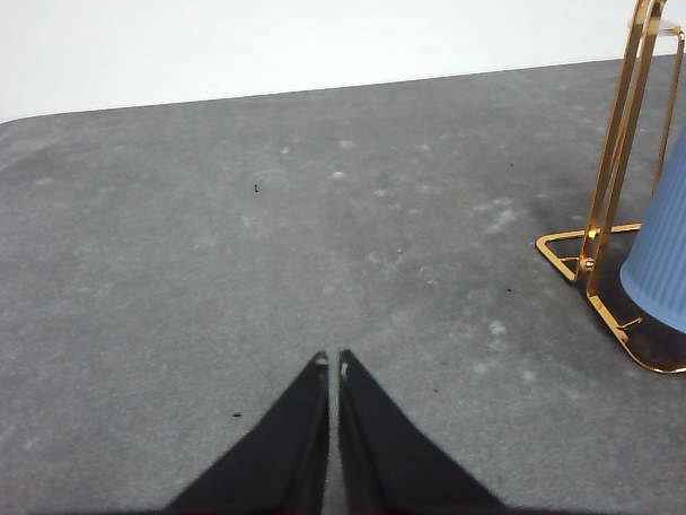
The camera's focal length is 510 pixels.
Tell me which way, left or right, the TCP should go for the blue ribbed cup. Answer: Right.
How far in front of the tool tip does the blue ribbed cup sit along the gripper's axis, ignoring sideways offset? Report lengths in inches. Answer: Approx. 4.6 inches.
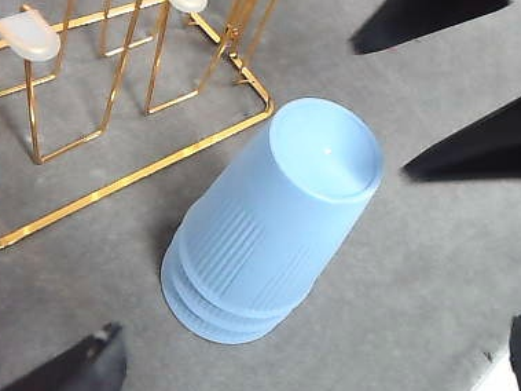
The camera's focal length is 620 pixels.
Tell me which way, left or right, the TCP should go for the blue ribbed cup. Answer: Left.
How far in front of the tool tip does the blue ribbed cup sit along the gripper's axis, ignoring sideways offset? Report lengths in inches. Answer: Approx. 6.4 inches.
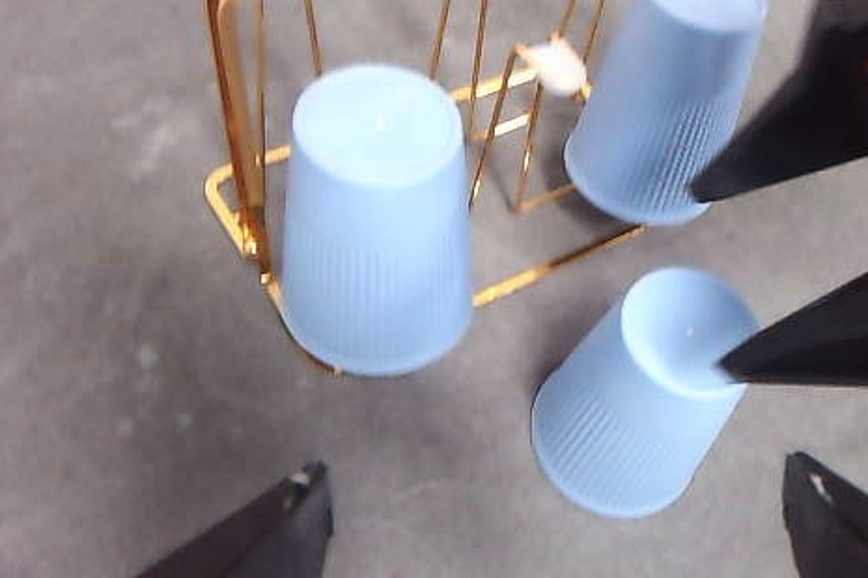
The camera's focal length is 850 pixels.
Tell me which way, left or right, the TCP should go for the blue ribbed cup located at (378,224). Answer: Left.
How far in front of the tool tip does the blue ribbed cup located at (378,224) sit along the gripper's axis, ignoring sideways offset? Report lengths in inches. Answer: Approx. 6.9 inches.
